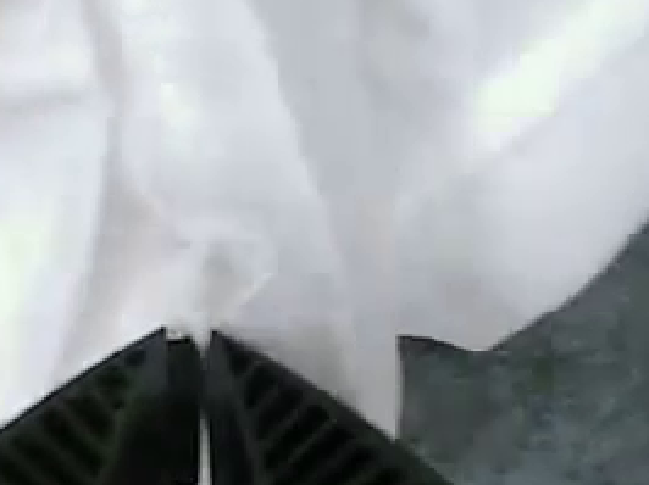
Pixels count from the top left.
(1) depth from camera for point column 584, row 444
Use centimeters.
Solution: 17.2cm
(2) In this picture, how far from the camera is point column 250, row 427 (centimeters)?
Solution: 11.4cm
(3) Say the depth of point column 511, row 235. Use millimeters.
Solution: 144mm
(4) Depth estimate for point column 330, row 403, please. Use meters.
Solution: 0.119m
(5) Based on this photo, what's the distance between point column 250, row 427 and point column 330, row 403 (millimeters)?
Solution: 10mm
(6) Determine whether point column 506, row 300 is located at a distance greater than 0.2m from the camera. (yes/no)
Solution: No
